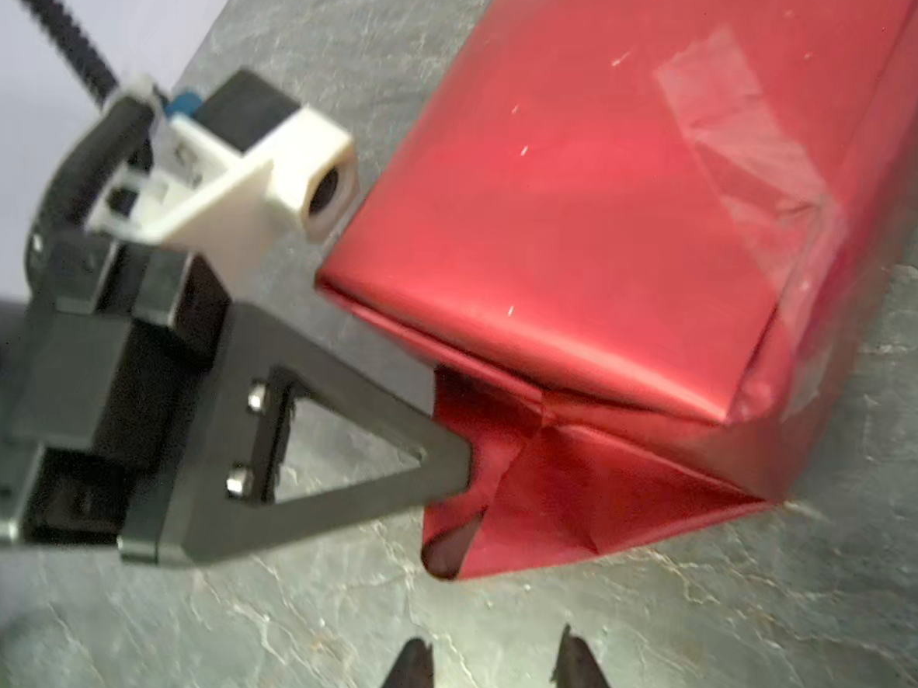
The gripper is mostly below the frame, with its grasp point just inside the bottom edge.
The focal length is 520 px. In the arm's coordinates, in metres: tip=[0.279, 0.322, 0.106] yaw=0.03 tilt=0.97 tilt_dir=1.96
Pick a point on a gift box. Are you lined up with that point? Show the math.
Gift box: at (626, 233)
Going straight down, the gripper lands at: (618, 645)
Gap right in the picture: about 0.034 m
Gap up in the picture: about 0.083 m
Picture right, in the arm's axes = (cos(yaw), sin(yaw)) = (cos(0.03), sin(0.03)) = (1.000, 0.030)
Picture up, in the arm's axes = (-sin(yaw), cos(yaw)) = (-0.030, 1.000)
Move = gap right * picture right + gap up * picture up = 0.034 * (1.000, 0.030) + 0.083 * (-0.030, 1.000) = (0.032, 0.084) m
Target = tip + move = (0.279, 0.322) + (0.032, 0.084) = (0.311, 0.406) m
Distance to move = sqrt(0.032^2 + 0.084^2) = 0.090 m
Lined up (within 0.02 m)? 0.090 >= 0.02, so no
